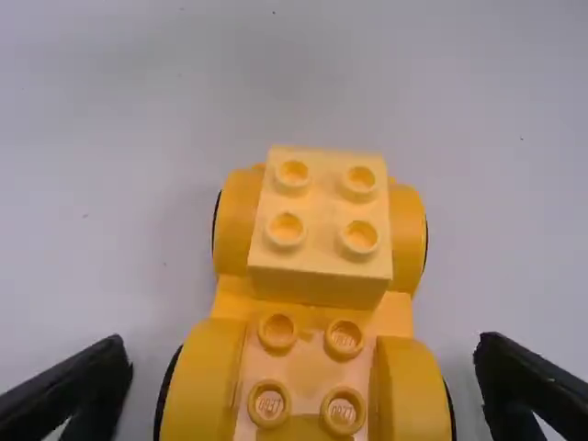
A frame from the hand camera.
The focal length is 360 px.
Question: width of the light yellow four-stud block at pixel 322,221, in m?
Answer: 0.033 m

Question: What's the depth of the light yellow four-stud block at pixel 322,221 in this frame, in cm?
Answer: 8.7 cm

